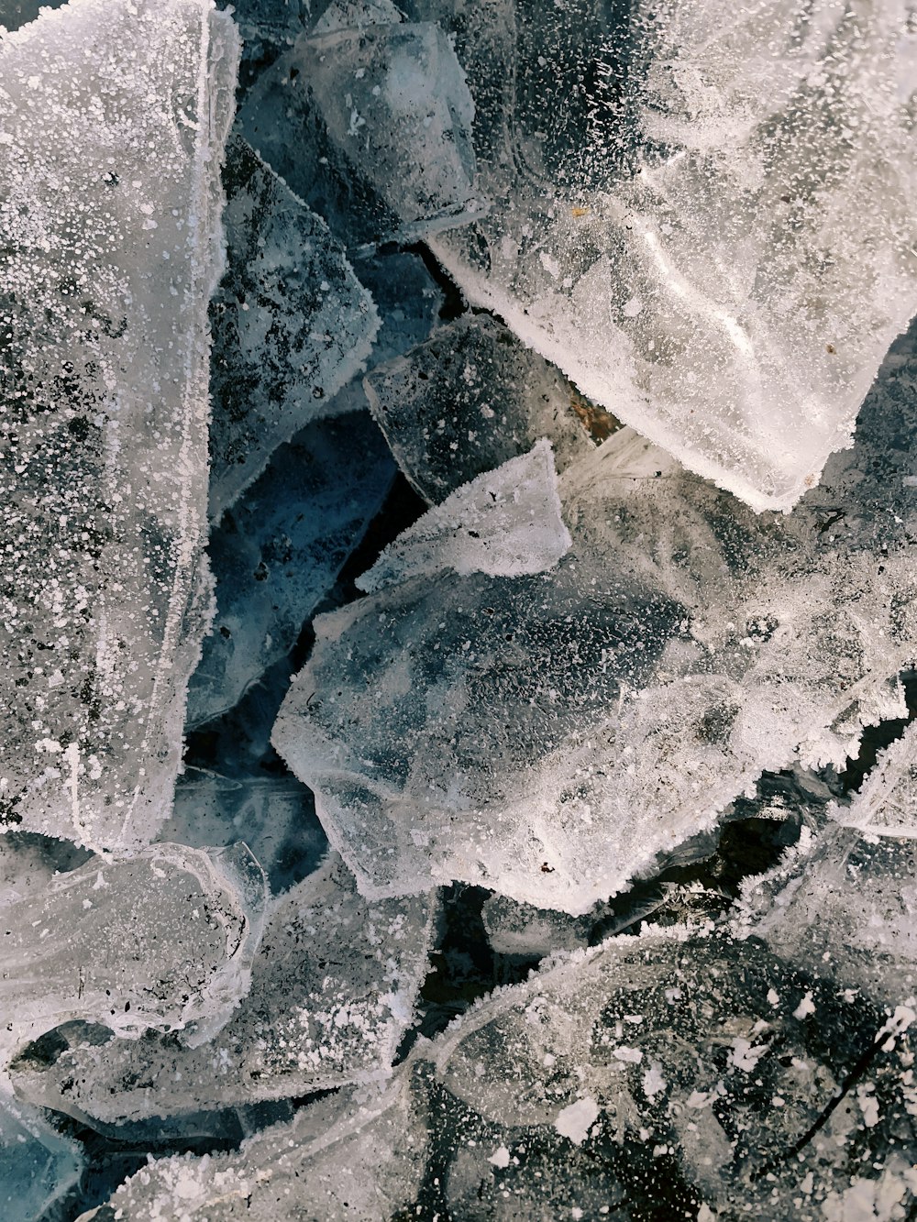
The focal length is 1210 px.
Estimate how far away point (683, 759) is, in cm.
85.4
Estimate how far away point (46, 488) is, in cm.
76.6
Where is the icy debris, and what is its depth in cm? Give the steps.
Position in the image: (281, 1018)
Opposite edges: (36, 1103), (428, 934)
Apparent size = √((428 − 36)² + (1103 − 934)²) = 427 px
Actual size ≈ 32.0 cm
Distance from the camera = focal length × actual size / apparent size = 1210 × 32.0 / 427 = 90.7 cm
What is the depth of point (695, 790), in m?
0.864
